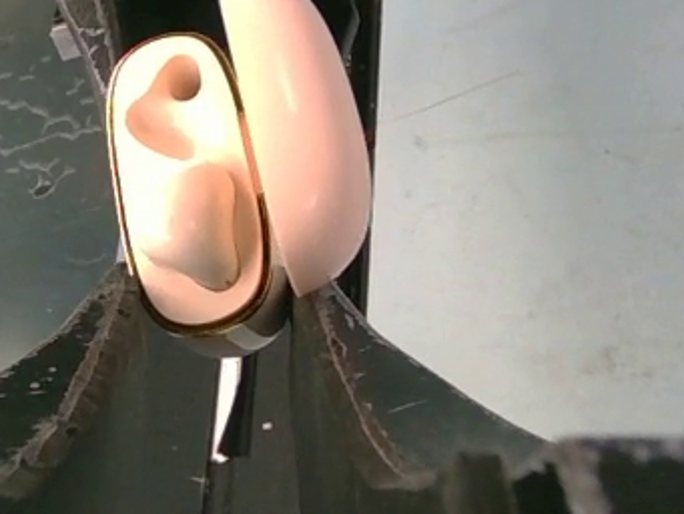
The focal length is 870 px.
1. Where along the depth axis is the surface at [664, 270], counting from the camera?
Approx. 0.40 meters.
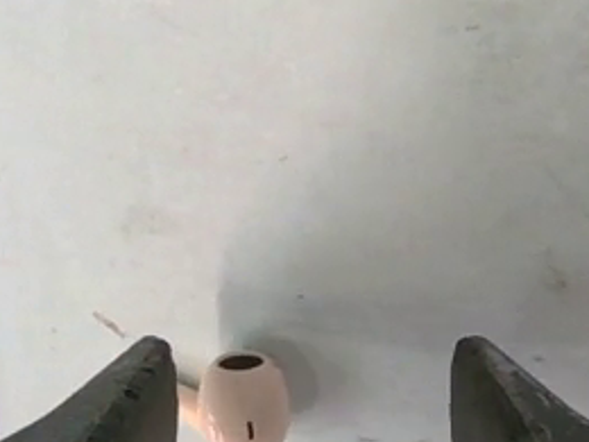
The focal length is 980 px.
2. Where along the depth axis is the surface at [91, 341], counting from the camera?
Approx. 0.17 meters.
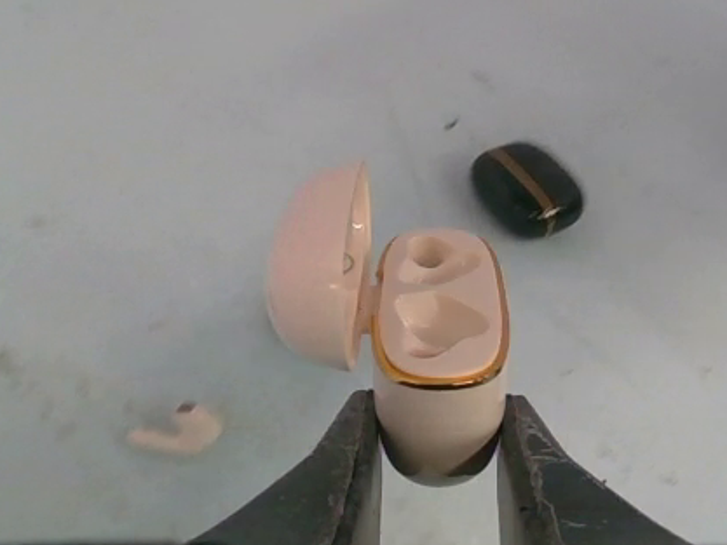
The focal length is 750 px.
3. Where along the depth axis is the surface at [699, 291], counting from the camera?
Approx. 0.33 meters.
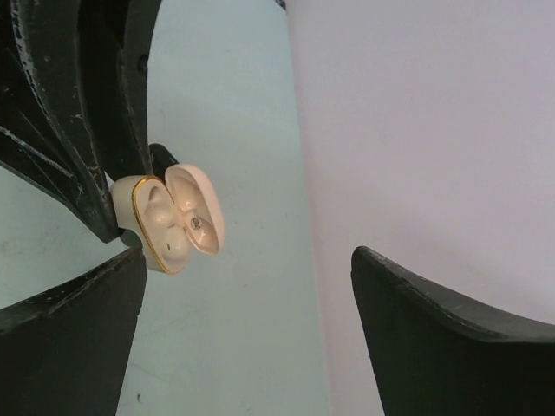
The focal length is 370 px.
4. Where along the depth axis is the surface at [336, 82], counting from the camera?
Approx. 0.83 meters.
